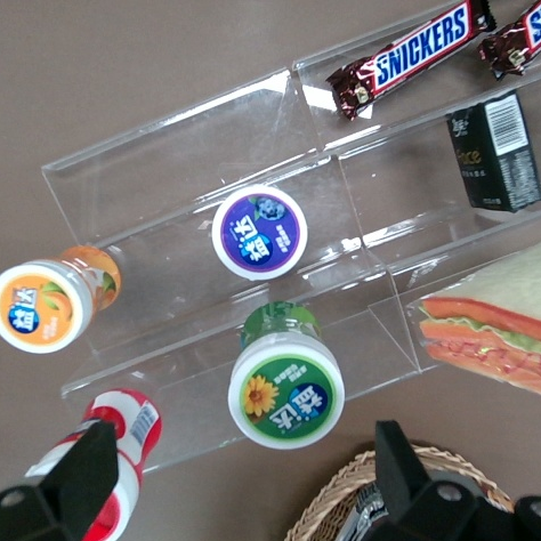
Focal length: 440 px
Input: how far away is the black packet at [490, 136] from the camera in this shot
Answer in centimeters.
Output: roughly 27.3 cm
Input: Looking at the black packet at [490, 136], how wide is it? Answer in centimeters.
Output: roughly 4.8 cm
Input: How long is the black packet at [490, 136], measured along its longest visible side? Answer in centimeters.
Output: roughly 7.2 cm
